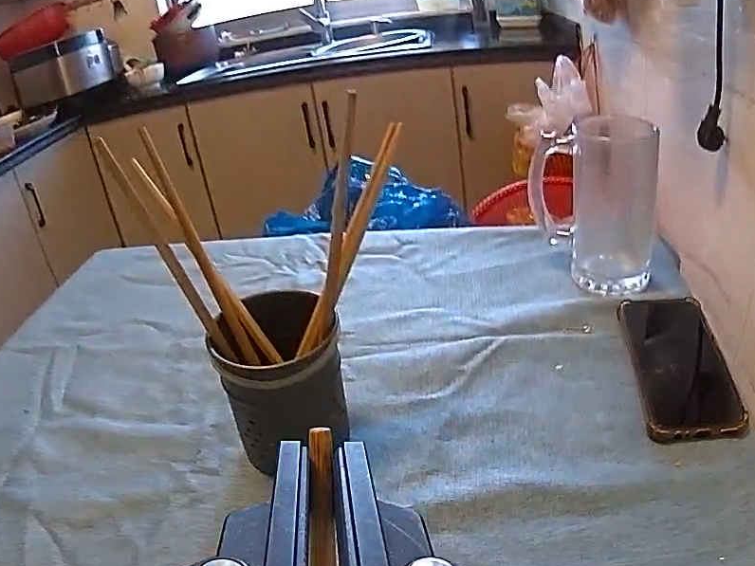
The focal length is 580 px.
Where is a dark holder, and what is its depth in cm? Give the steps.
Pixel: (276, 403)
Opposite edges: (229, 398), (340, 356)
Span in pixels = sqrt((340 - 229)**2 + (398 - 356)**2) = 119 px
Actual span ~ 7.1 cm
Depth = focal length * actual span / span in pixels = 580 * 7.1 / 119 = 34.6 cm
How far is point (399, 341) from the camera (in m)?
0.486
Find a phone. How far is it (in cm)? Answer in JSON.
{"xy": [688, 390], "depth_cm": 35.7}
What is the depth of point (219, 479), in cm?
38.7
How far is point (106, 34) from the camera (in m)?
1.977
